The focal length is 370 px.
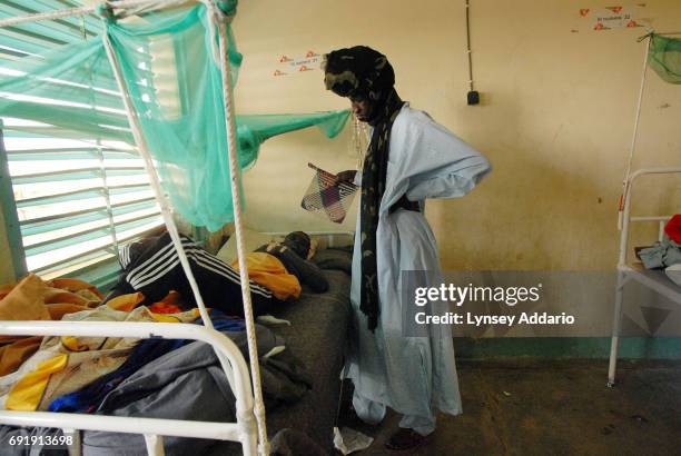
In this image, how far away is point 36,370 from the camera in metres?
0.79

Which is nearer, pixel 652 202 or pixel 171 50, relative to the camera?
pixel 171 50

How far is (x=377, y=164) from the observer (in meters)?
1.40

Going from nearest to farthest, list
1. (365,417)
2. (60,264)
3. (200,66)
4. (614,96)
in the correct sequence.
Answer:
(200,66) < (60,264) < (365,417) < (614,96)

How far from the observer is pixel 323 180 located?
174cm

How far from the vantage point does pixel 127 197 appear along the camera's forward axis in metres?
1.69

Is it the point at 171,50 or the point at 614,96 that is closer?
the point at 171,50

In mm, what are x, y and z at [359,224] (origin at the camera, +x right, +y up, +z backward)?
(76, 15, -1454)

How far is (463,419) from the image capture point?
172 centimetres

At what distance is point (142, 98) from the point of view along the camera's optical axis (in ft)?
2.31

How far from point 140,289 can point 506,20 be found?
6.97 feet

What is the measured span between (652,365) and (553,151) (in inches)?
52.2

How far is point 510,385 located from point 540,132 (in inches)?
53.8

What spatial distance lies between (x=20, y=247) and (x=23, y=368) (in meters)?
0.54

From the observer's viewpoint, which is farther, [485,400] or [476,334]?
[476,334]

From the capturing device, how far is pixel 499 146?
6.77ft

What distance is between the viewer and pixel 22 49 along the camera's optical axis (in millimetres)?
1181

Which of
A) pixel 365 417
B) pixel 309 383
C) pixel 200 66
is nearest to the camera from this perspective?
pixel 200 66

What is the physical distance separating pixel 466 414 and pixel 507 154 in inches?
53.8

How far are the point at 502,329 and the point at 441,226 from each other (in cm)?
72

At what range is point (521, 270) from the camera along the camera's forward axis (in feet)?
7.15

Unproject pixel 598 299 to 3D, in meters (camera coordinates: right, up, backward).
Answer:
(1.49, -0.42, -2.16)

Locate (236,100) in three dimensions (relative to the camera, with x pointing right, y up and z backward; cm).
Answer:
(-62, 75, -221)
